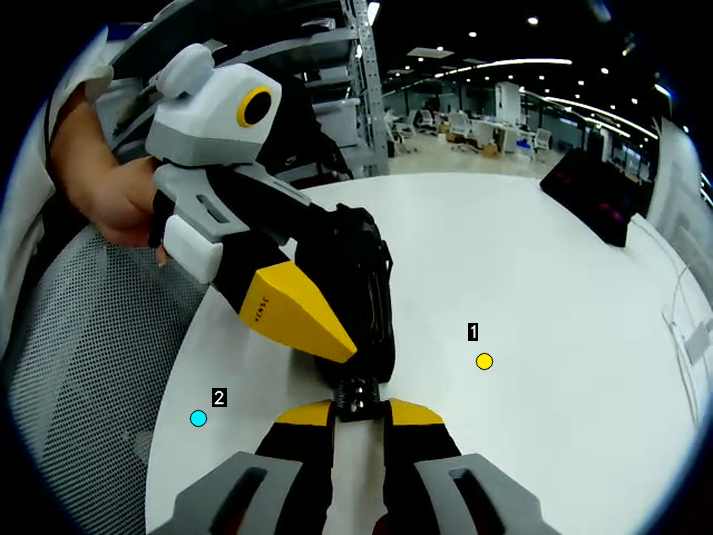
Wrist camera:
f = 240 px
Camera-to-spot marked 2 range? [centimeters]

11.9

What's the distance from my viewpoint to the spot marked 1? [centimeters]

13.3

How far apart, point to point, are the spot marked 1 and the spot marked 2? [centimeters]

20.2

